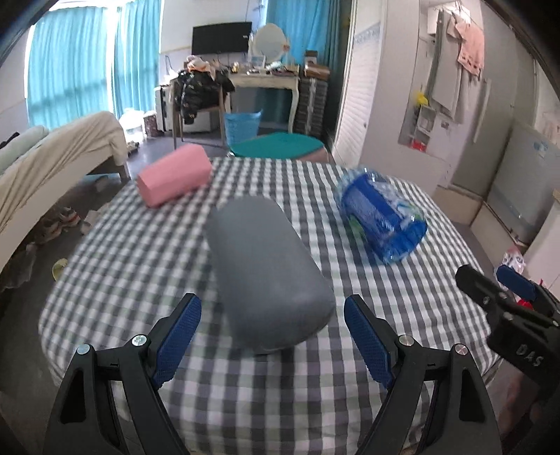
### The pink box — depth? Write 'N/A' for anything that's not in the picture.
250 millimeters

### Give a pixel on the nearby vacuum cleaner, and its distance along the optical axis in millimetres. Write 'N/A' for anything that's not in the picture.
N/A

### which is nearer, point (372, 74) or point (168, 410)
Point (168, 410)

